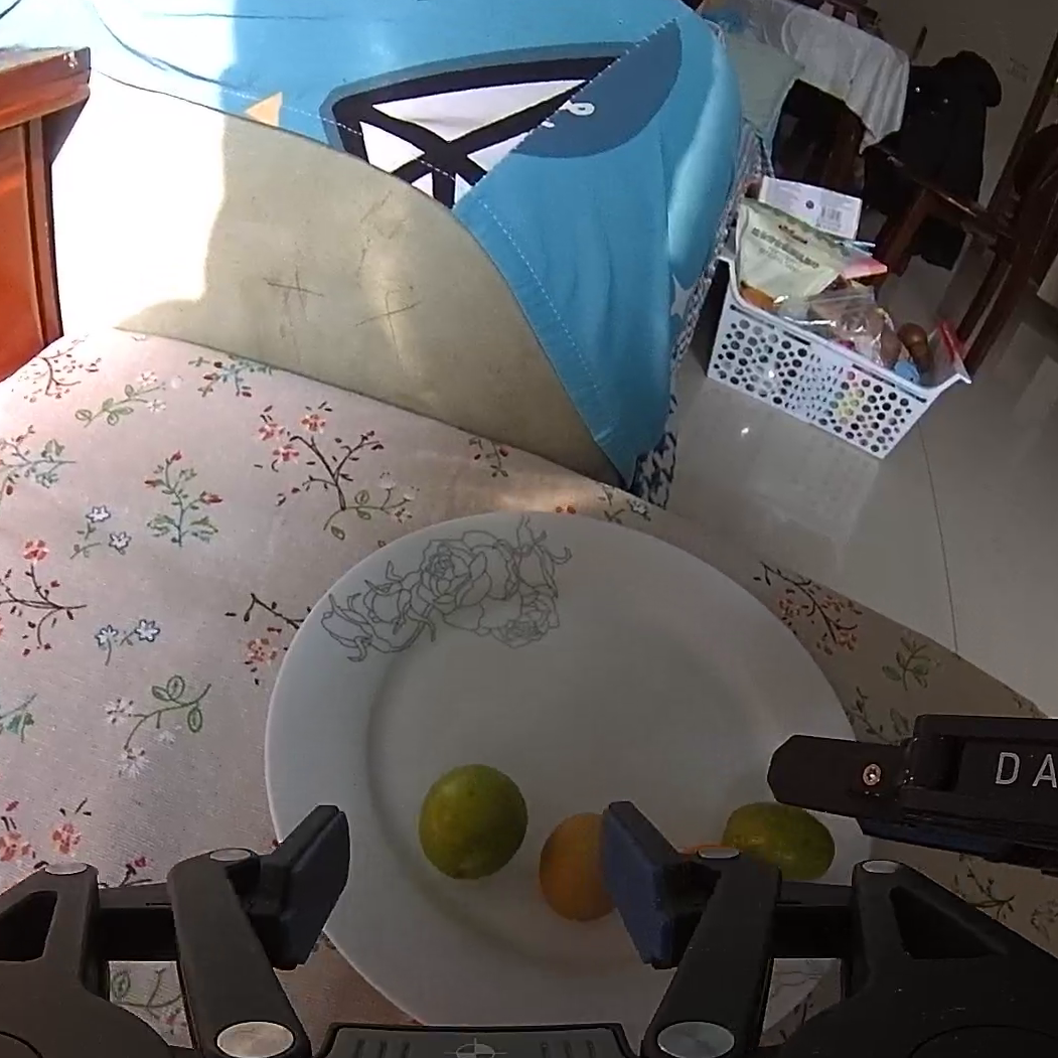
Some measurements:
- Could you work out the distance between the white perforated basket at (764,355) and the yellow-green round fruit at (473,809) (mm)?
- 1097 mm
- Before I do anything, I need to know how wide the yellow-green round fruit at (473,809) is. (Unit: mm)
- 30 mm
- The yellow-green round fruit at (473,809) or the white perforated basket at (764,355): which one is nearer the camera?
- The yellow-green round fruit
- Could you estimate how far the plate at (574,655) is from the camera (mm)?
- 270 mm
